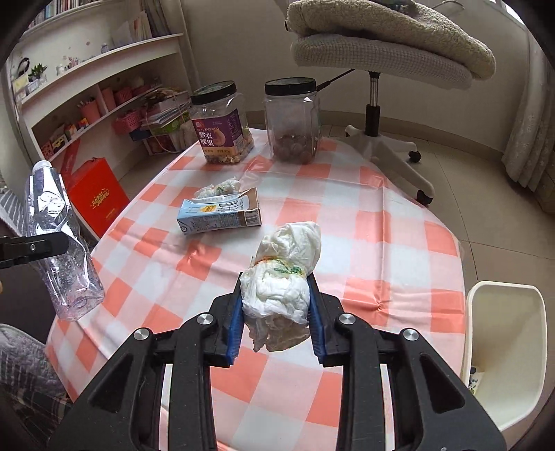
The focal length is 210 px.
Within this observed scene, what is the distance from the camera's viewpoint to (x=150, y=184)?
44.6cm

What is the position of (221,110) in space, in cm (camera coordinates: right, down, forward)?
(-10.4, -21.5, 34.4)

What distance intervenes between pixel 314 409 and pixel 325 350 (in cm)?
14.8

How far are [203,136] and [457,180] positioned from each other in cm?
102.0

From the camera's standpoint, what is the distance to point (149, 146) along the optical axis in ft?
3.974

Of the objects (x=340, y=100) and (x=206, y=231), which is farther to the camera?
(x=340, y=100)

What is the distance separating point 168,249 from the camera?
29.8 centimetres

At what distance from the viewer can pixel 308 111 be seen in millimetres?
326

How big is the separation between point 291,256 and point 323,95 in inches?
48.47

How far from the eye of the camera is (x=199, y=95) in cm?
32.4

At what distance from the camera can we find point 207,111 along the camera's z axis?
345mm

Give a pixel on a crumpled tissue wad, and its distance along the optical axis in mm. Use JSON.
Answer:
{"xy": [284, 274], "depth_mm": 96}

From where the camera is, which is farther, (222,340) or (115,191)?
(115,191)

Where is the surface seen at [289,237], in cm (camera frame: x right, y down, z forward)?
(0.6, 0.5, 10.7)

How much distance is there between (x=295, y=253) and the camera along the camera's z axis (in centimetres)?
10.3

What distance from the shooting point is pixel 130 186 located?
101.5cm

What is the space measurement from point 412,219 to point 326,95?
1.061 m

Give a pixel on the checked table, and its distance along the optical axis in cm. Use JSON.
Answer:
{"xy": [399, 243], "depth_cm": 25.0}

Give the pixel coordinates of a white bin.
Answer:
[503,347]

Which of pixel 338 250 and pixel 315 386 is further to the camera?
pixel 338 250

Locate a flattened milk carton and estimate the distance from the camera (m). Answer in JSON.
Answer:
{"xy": [219, 213], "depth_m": 0.281}
